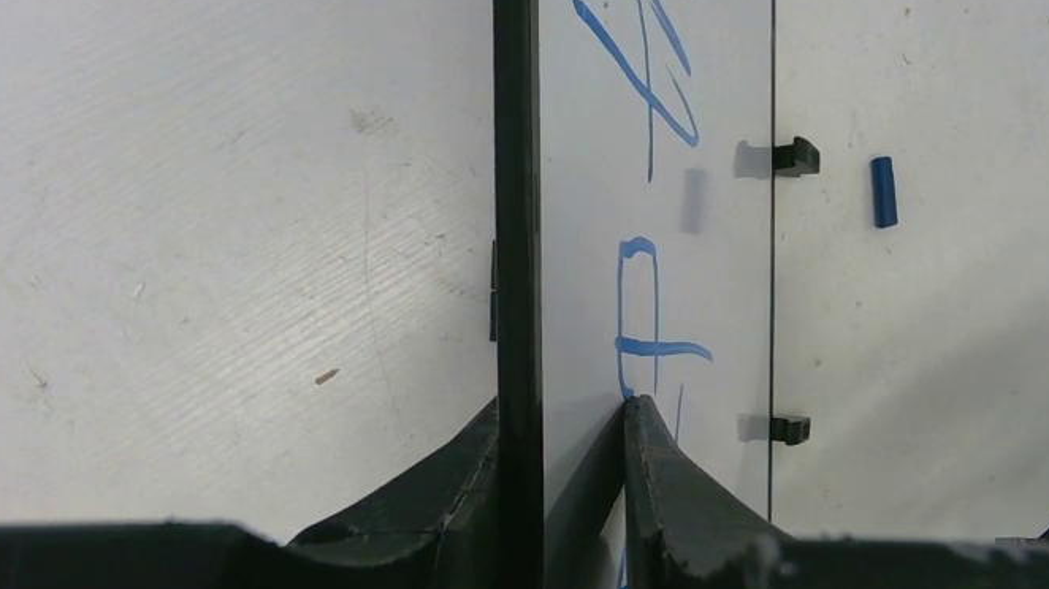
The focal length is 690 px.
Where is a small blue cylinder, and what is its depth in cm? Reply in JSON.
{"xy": [884, 178], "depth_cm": 40.4}
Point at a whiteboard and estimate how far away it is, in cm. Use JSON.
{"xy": [650, 7], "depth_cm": 15.7}
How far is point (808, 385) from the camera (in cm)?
40.7
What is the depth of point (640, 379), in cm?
15.4
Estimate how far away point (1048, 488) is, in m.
0.45
